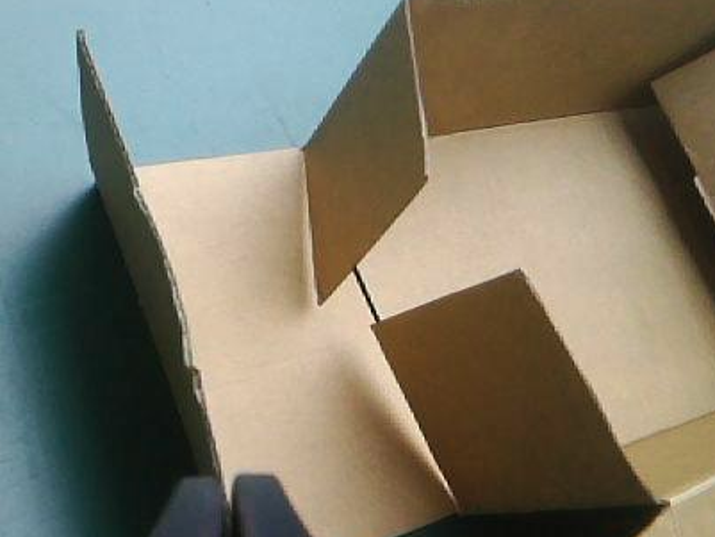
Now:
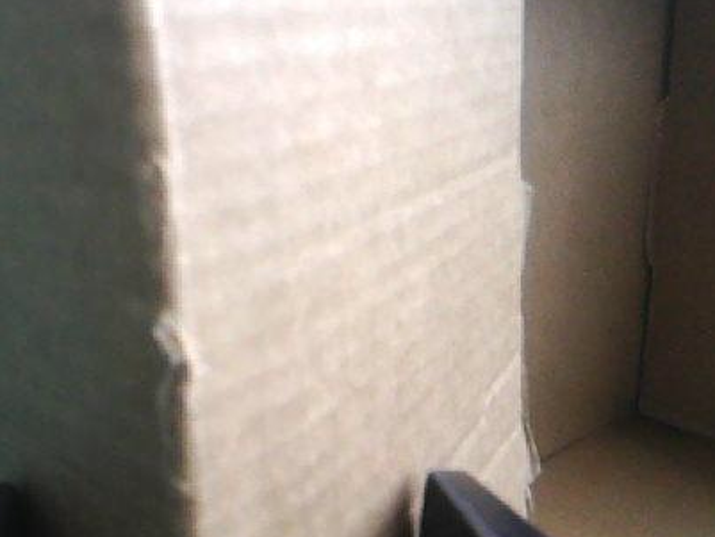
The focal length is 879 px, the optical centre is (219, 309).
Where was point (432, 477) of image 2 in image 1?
on the gripper
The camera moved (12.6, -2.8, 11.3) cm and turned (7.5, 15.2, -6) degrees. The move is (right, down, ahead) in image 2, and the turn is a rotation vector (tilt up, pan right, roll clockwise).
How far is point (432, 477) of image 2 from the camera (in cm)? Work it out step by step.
Same point in image 1: it moves with the camera, so can't triangulate
Estimated depth ≈ 11.4 cm
